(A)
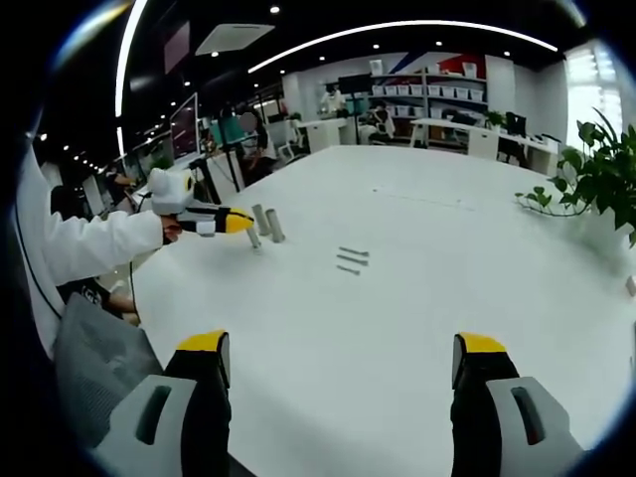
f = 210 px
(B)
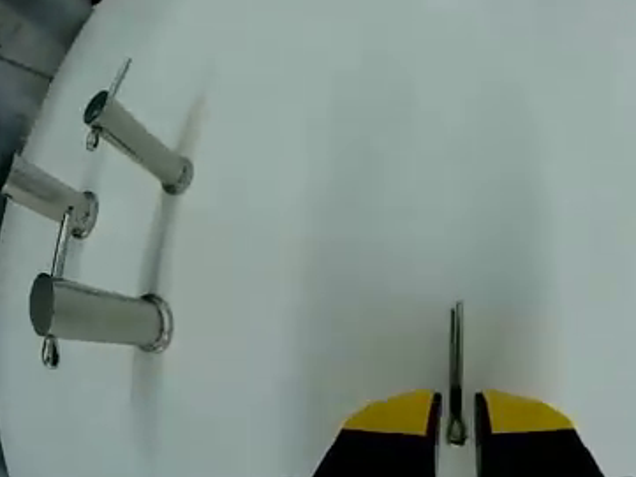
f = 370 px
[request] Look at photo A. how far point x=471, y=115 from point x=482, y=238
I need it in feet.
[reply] Straight line: 16 feet.
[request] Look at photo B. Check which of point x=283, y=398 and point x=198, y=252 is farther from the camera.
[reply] Point x=198, y=252 is further.
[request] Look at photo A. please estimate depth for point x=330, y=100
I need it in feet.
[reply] I'd say 13 feet.
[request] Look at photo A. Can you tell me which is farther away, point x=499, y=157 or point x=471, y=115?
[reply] That would be point x=471, y=115.
